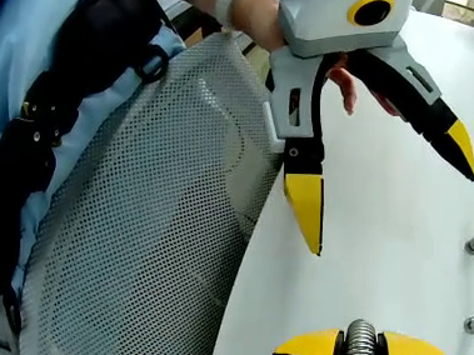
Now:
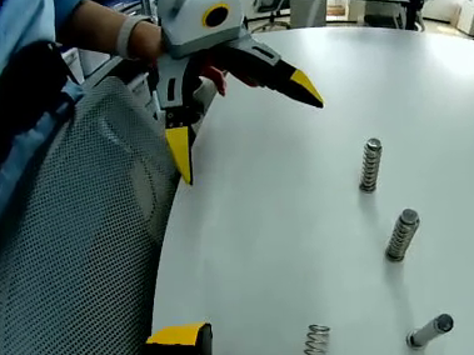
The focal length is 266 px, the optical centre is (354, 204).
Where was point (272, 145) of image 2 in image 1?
[389, 161]
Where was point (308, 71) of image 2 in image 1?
[436, 75]
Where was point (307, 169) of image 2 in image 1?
[420, 205]
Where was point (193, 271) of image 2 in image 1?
[278, 282]
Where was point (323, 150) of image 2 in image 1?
[440, 187]
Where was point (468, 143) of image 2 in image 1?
out of view
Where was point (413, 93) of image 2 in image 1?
out of view
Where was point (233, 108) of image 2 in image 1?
hidden
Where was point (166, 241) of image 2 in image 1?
[254, 237]
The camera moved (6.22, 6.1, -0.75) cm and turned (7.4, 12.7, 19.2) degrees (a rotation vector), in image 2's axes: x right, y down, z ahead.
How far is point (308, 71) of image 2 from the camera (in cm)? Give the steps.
Same point in image 1: (436, 75)
Lens distortion: too large to triangulate
Estimated depth ≈ 44.0 cm
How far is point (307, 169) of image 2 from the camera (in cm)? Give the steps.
Same point in image 1: (420, 205)
Lens distortion: small
Without the rotation = (420, 205) rotated by (-7.4, -12.7, -19.2) degrees = (363, 227)
Disparity in y = 227 − 169 = 58 px
Pixels from centre = 227 − 204 = 23 px
Depth = (focal length × move down − pixels from centre × move ahead) ÷ disparity = (266 × 6.1 − 23 × (-0.75)) ÷ 58 = (1622.6 − (-17.25)) ÷ 58 = 1639.85 ÷ 58 = 28.3 cm
